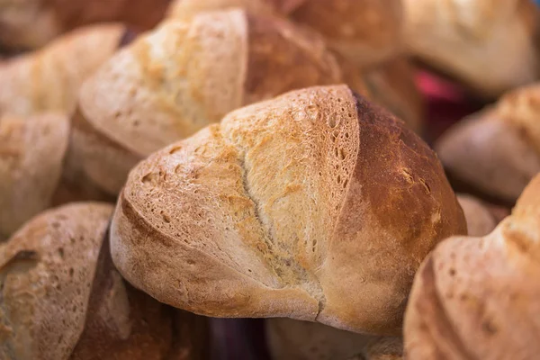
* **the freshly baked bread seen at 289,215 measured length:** 4.3 inches
